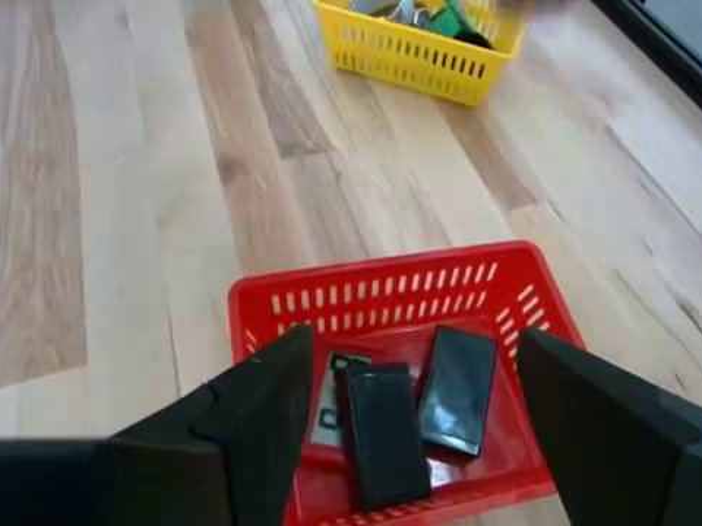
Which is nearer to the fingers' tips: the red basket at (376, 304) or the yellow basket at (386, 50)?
red basket

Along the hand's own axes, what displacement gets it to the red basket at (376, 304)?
0.9 cm to the left; 5.1 cm down; 13.2 cm forward

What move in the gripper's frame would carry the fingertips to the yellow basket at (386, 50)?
0.1 cm to the left; 8.3 cm up; 29.6 cm forward

